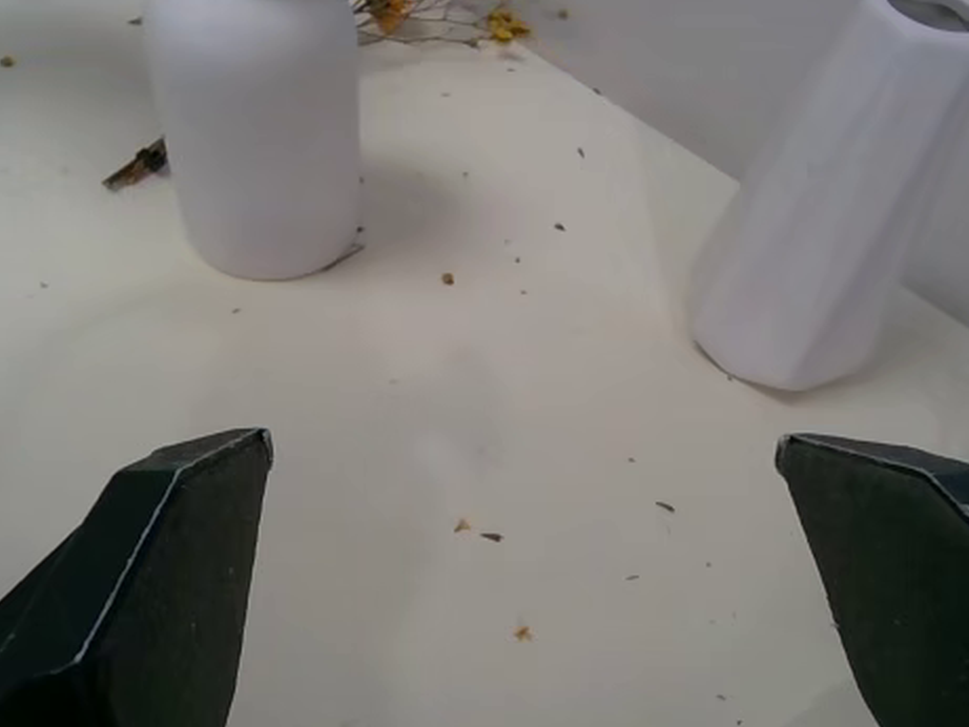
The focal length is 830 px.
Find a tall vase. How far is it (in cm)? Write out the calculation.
Pixel: (249, 26)
Edge pixels: (153, 76), (357, 72)
Span in pixels = sqrt((357 - 153)^2 + (76 - 72)^2) = 204 px
True span: about 7.1 cm
Depth = focal length * true span / span in pixels = 830 * 7.1 / 204 = 28.9 cm
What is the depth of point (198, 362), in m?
0.316
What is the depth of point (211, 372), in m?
0.314
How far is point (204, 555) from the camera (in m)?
0.079
